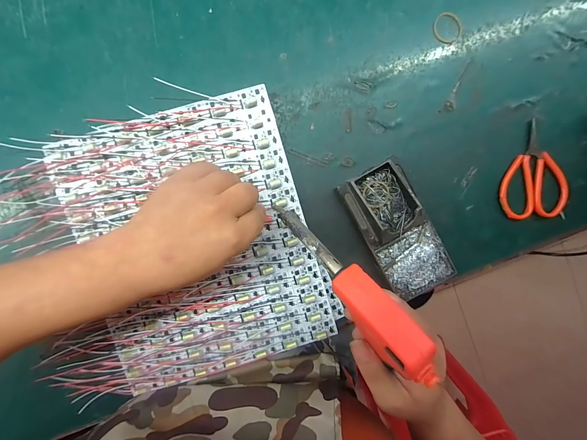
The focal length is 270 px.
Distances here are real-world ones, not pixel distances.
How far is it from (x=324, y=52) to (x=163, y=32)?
7.17 inches

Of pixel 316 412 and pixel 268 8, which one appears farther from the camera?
pixel 268 8

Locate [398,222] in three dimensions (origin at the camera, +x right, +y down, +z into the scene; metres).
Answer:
(0.122, 0.003, 0.313)

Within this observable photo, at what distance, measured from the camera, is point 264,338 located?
309 millimetres

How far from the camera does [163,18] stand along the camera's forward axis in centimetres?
30.6

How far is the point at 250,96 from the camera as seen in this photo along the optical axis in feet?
0.964

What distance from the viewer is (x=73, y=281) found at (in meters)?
0.187

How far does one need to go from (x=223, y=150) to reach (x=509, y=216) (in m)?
0.347

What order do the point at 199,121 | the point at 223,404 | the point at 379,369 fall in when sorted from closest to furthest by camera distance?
the point at 379,369 < the point at 223,404 < the point at 199,121

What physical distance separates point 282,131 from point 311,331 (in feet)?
0.770

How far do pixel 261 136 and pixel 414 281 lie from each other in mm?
246

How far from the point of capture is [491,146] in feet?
1.068

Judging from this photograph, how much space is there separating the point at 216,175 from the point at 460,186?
0.932ft

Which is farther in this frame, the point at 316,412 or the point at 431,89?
the point at 431,89

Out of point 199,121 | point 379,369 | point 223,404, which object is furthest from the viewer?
point 199,121

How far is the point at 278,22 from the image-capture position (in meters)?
0.309

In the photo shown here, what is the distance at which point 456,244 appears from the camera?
325 millimetres

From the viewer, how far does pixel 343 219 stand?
12.82 inches

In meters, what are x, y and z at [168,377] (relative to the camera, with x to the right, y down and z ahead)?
(-0.143, 0.180, 0.309)

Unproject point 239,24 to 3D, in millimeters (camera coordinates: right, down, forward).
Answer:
(-61, -220, 307)

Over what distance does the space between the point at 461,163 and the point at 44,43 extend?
497mm

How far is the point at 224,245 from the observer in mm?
207

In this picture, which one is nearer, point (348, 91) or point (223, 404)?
point (223, 404)
